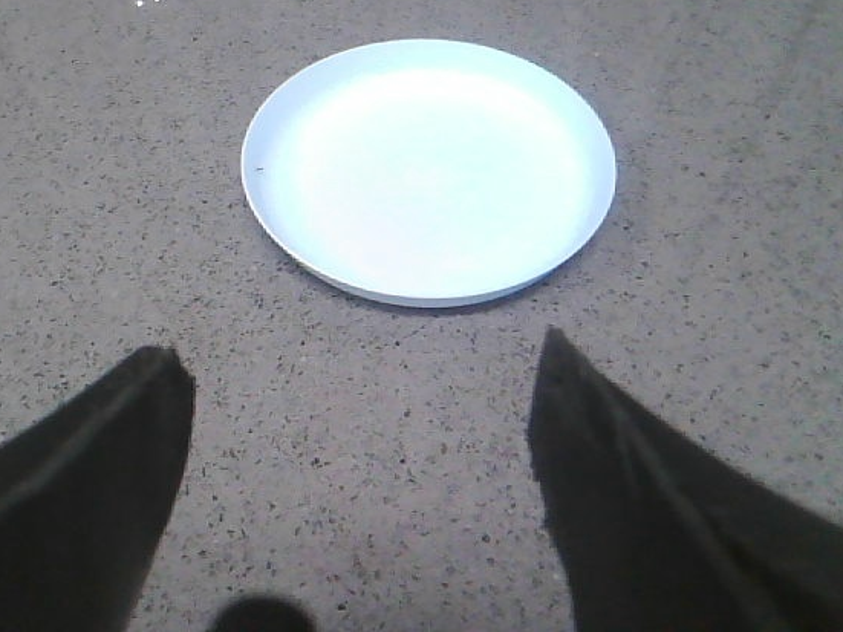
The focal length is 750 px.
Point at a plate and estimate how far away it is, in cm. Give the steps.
Location: (429, 173)
Opposite edges: (242, 173), (614, 173)
Span in pixels = 614 - 242 = 372 px
Physical span ≈ 18.0 cm
Distance from the camera = focal length × physical span / span in pixels = 750 × 18.0 / 372 = 36.3 cm
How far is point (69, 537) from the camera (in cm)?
8.2
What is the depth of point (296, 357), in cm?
31.9
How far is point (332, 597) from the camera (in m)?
0.257
